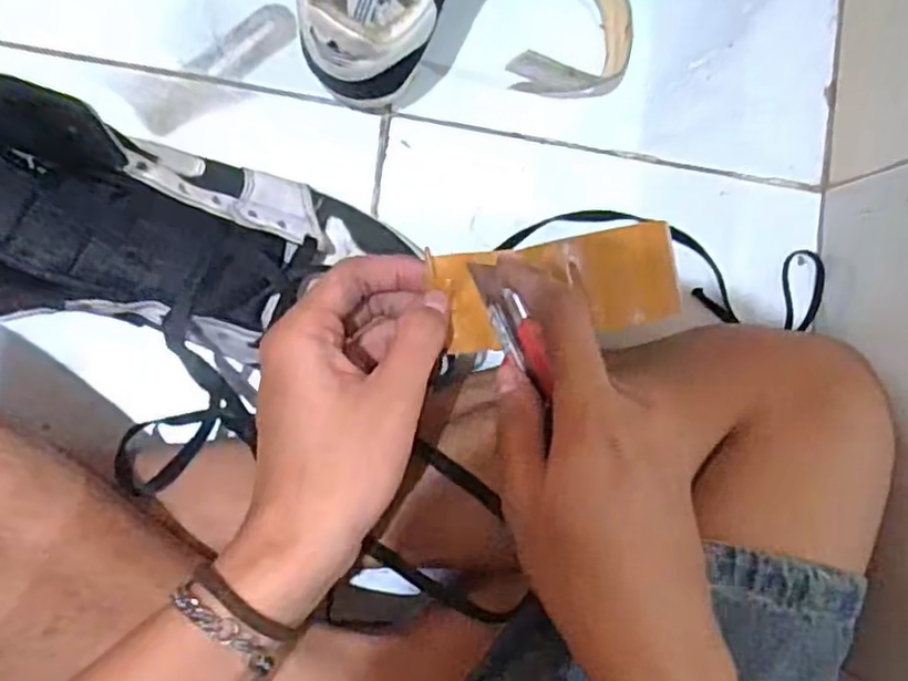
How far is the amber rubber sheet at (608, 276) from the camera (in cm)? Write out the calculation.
Edges: (448, 305), (676, 268)
Actual size ≈ 11.1 cm
Apparent size = √((676 - 448)² + (305 - 268)²) = 231 px
Focal length ≈ 730 px
Distance = focal length × actual size / apparent size = 730 × 11.1 / 231 = 35.1 cm
